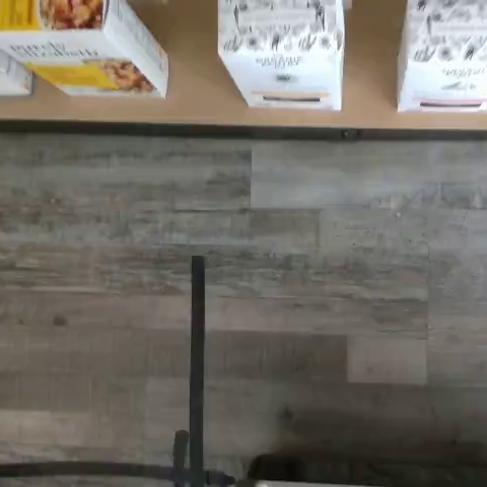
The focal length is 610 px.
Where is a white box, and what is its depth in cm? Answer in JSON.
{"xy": [281, 46], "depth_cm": 60.4}
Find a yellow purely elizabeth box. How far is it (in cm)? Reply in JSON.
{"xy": [87, 46], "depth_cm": 63.7}
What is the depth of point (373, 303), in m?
0.830
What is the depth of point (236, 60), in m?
0.629
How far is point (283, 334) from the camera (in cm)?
83.9
